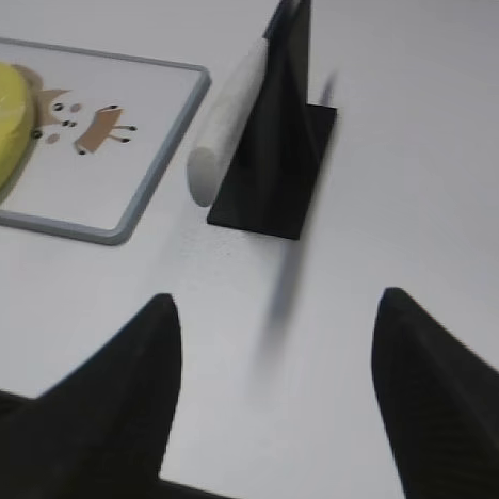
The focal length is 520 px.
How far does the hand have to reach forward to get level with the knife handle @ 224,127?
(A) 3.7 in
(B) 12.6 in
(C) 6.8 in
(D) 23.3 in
(C)

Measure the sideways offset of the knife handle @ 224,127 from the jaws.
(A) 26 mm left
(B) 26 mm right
(A)

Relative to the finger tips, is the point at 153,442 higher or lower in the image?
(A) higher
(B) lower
(B)

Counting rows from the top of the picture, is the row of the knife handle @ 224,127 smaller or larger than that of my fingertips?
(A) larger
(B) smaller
(B)

